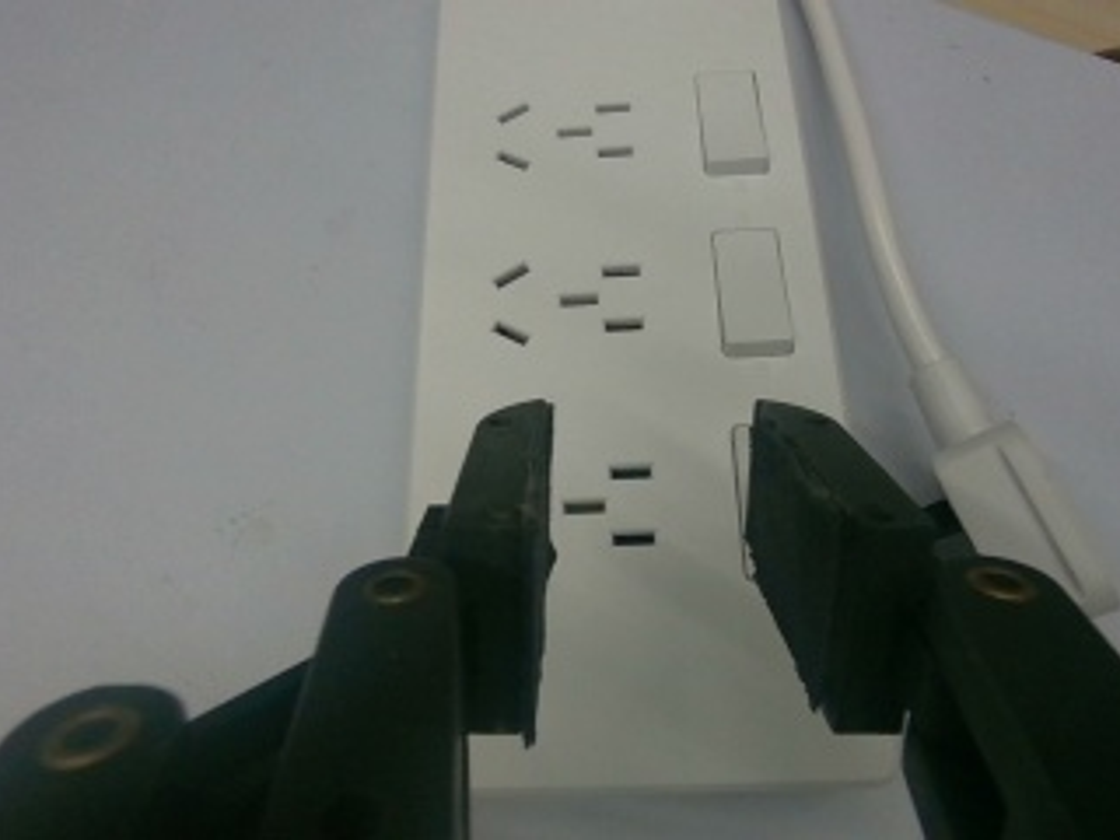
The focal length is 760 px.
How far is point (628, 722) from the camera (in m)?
0.13
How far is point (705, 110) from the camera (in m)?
0.17
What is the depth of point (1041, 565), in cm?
12.4
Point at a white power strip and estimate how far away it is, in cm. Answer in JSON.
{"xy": [628, 306], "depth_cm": 15.8}
